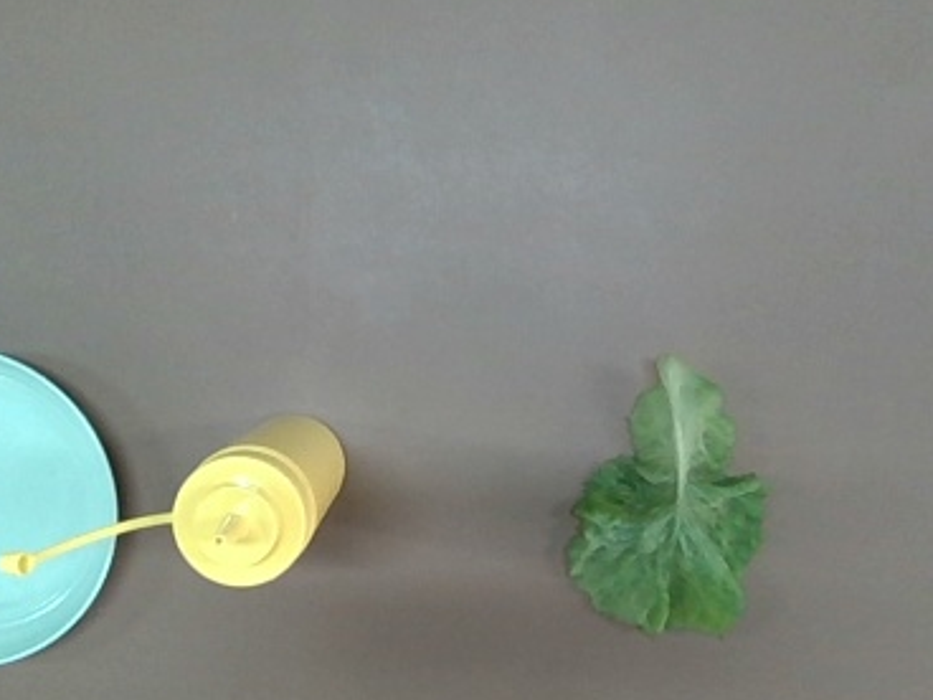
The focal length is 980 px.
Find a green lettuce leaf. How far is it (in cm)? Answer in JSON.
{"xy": [668, 526], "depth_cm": 59.2}
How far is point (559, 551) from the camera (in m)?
0.612
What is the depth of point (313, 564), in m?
0.616
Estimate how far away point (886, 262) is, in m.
0.589
